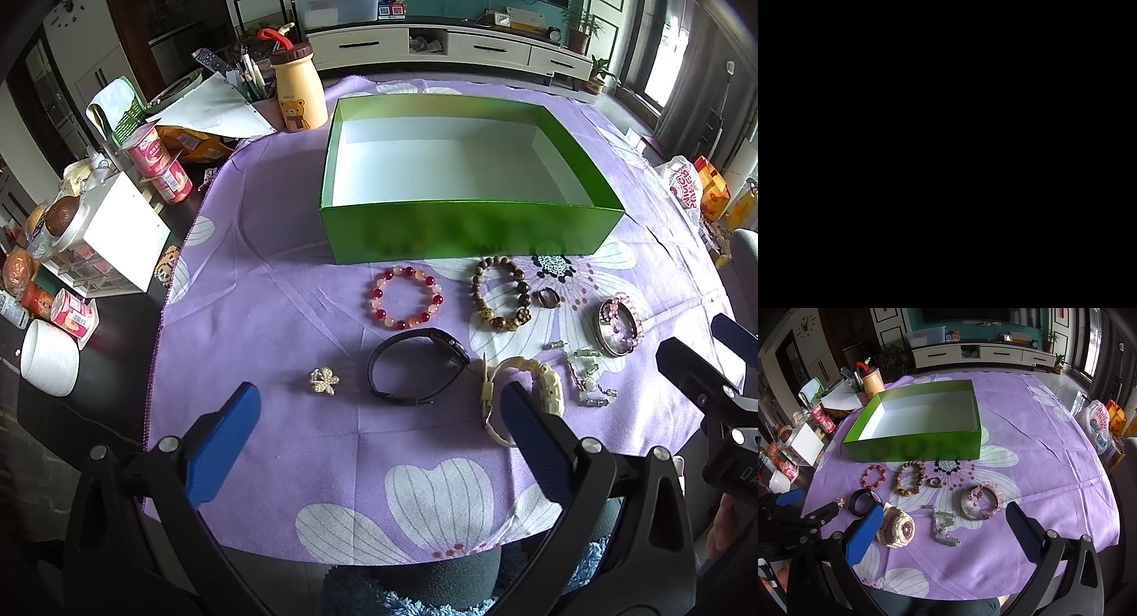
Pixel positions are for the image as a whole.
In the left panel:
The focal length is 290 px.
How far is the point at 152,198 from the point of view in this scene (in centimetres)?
32.9

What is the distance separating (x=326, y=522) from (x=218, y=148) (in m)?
0.480

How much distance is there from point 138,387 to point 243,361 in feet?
0.471

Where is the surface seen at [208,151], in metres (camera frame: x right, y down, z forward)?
(-0.256, -0.223, 0.340)

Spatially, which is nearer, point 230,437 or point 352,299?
point 230,437

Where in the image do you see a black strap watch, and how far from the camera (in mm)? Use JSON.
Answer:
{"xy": [417, 367], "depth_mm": 218}

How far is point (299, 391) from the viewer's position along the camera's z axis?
214mm

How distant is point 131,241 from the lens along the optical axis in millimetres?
245

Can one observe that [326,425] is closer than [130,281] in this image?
Yes

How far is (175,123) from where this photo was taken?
295mm

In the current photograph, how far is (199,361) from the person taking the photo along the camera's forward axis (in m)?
0.229

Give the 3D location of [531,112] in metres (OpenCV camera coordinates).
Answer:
(0.205, -0.254, 0.292)

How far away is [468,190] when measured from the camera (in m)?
0.300

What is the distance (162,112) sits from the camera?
11.96 inches

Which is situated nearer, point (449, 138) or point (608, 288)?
point (608, 288)

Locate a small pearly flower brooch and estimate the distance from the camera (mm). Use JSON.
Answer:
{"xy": [324, 380], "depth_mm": 206}

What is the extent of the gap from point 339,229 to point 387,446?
0.167m

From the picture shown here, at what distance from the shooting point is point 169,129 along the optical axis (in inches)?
10.35

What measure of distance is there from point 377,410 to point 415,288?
4.18 inches
